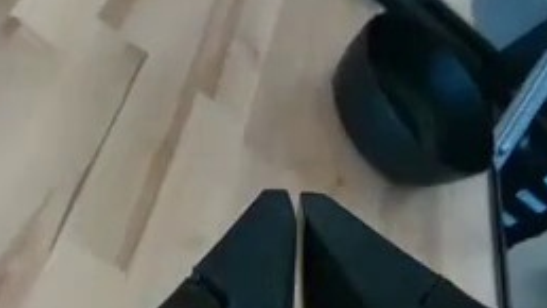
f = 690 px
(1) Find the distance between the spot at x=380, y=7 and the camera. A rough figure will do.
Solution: I'd say 73 centimetres.
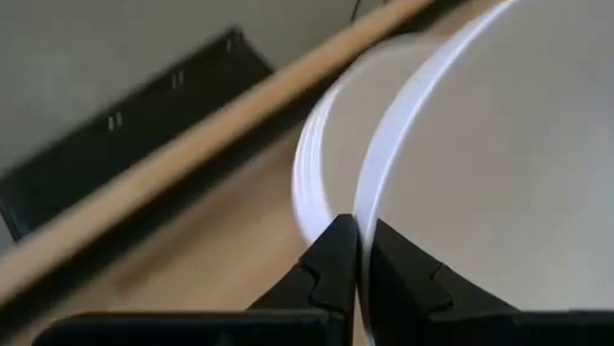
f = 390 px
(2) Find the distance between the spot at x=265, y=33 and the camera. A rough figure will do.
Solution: I'd say 125 centimetres.
